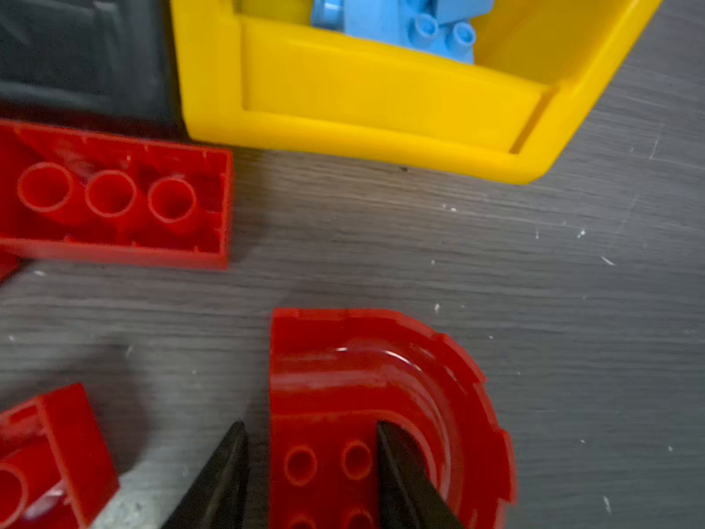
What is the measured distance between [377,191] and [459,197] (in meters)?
0.04

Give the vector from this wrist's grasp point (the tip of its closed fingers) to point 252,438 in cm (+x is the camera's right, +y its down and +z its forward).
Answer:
(-2.0, 0.4, 0.2)

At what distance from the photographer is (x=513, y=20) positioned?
114mm

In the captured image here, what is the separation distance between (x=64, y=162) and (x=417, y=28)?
0.412ft

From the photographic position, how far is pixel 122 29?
6.0 centimetres

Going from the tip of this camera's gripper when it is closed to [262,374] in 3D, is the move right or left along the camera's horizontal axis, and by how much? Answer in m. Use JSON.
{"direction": "left", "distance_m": 0.018}

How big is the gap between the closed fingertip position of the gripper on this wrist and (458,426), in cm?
4.9

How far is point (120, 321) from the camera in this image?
8.8 cm

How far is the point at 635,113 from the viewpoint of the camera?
7.42 inches

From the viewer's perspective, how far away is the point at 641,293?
0.17 meters

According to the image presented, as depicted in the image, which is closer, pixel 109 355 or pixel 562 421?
pixel 109 355

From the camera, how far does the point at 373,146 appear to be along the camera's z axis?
0.300 ft

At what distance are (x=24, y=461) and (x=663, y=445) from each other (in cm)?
23.7

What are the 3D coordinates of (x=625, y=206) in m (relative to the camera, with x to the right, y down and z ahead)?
(0.138, -0.028, 0.173)

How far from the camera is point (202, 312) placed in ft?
0.32

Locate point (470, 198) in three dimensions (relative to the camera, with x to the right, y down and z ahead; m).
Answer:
(0.052, -0.028, 0.143)

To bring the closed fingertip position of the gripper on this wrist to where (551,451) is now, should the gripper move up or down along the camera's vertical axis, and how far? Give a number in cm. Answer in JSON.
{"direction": "down", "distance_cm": 2.1}

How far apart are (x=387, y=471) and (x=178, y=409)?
66mm

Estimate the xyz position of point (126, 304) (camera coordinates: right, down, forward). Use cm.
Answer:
(-7.5, 1.3, 8.9)

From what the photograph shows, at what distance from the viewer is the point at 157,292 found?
0.306 feet

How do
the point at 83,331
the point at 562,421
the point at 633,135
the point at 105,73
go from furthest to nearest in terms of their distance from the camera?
the point at 633,135 > the point at 562,421 > the point at 83,331 > the point at 105,73

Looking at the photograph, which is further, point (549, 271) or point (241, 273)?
point (549, 271)

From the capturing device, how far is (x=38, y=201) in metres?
0.07

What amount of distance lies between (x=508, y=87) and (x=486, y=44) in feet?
0.13

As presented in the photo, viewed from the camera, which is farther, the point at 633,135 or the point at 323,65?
the point at 633,135

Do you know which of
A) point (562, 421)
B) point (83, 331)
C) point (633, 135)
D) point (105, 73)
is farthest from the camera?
point (633, 135)
